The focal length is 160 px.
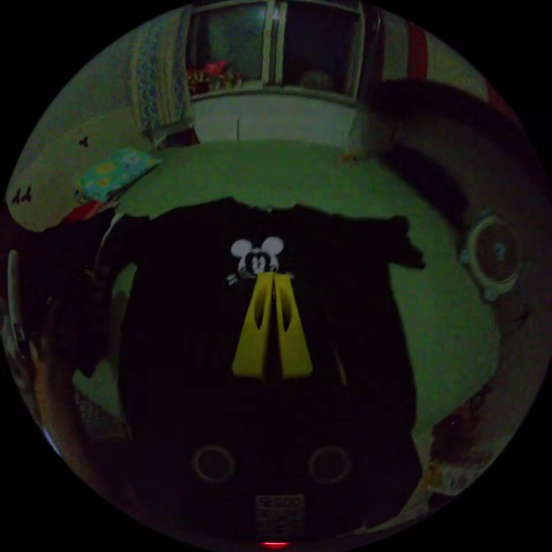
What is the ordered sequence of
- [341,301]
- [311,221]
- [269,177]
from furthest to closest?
[269,177], [311,221], [341,301]

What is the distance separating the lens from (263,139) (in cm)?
105.6

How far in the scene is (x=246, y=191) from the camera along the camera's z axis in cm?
51.9

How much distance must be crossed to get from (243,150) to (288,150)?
296 mm

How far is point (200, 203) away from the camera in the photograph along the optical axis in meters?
0.472

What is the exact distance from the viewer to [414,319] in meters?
0.284

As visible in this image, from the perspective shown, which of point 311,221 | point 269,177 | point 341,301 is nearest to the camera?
point 341,301

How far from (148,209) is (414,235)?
1.014 metres

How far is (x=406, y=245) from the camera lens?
36.8cm

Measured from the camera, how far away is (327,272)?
341mm

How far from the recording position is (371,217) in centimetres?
47.2

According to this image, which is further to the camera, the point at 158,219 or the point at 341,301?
the point at 158,219

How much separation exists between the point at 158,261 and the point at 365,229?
1.807ft

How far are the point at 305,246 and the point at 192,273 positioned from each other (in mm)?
271

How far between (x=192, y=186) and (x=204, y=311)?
57.1 centimetres

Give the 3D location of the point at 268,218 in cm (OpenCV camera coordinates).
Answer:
(-2.4, -17.0, 42.7)

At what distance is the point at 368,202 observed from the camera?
20.84 inches

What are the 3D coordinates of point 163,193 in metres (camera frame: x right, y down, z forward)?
(-0.500, -0.380, 0.543)

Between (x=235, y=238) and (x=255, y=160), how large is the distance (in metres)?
0.615

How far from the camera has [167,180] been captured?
24.23 inches

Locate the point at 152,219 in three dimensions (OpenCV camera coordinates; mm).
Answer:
(-419, -203, 426)

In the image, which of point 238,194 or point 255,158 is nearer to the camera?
point 238,194
